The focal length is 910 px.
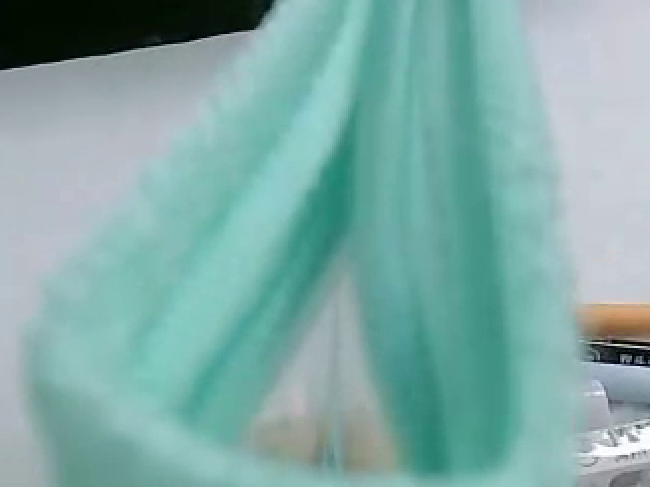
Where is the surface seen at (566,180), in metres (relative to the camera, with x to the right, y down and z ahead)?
(0.101, -0.027, 0.376)

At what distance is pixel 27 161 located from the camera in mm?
406

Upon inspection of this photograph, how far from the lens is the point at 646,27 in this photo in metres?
0.464

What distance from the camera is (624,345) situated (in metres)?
0.303

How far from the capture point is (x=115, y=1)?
1.998ft

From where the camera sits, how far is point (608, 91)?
423 millimetres

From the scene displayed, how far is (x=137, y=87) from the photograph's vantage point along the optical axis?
0.445m

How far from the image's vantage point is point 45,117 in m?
0.430

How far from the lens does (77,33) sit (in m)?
0.626

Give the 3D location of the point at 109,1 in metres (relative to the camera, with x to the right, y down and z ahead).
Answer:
(-0.140, -0.159, 0.609)

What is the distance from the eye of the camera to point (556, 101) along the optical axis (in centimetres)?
41.8
